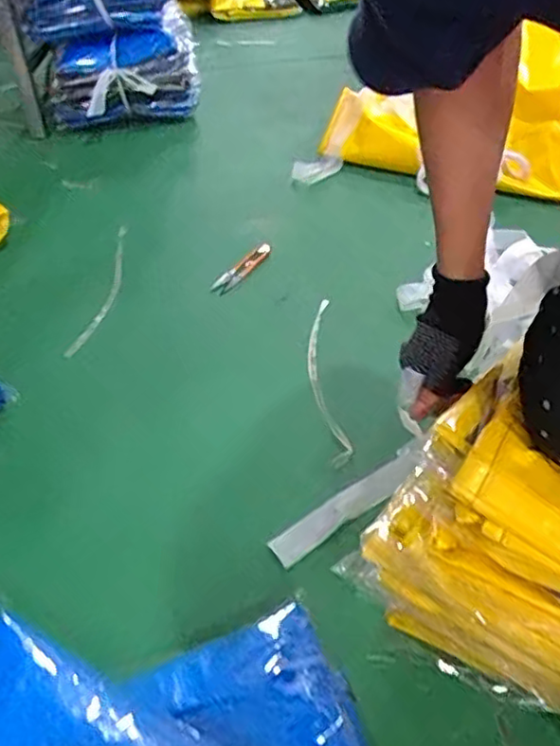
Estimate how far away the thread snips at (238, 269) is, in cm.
90.2
